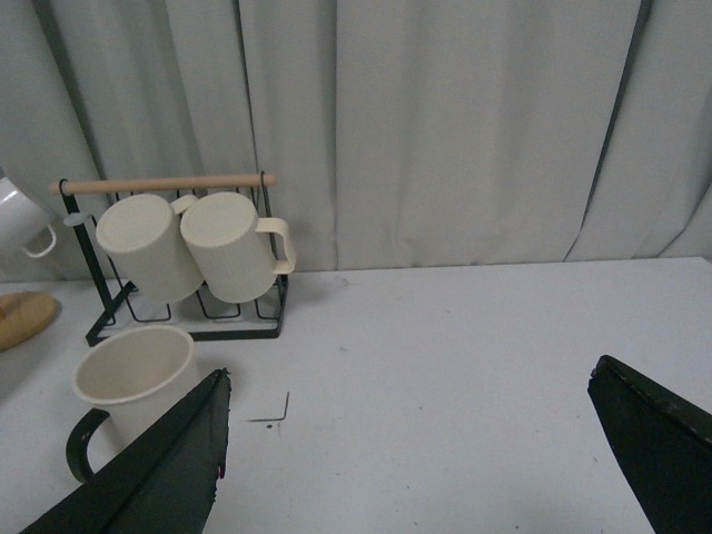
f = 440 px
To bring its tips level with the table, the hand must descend 263 mm.
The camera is 334 mm above the table.
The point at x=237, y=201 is 169 mm above the table.
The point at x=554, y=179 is 138 mm above the table.
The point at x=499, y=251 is 26 mm above the table.
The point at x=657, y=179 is 136 mm above the table.
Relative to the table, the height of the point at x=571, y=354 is 0 mm.
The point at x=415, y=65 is 278 mm above the table.
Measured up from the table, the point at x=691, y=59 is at 277 mm.
